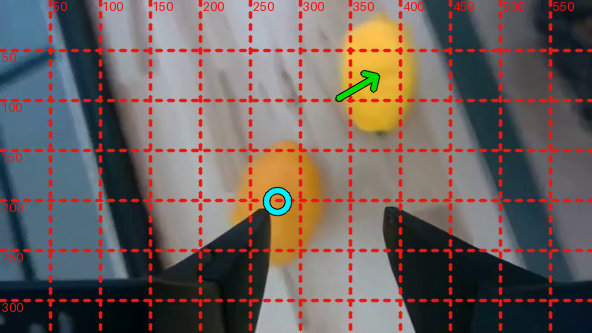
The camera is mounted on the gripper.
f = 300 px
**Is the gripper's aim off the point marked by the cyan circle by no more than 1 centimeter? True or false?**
false

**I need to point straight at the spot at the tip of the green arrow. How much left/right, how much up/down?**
right: 3.3 centimeters, then up: 4.8 centimeters

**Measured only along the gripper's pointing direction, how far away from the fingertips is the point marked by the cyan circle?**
5.6 centimeters

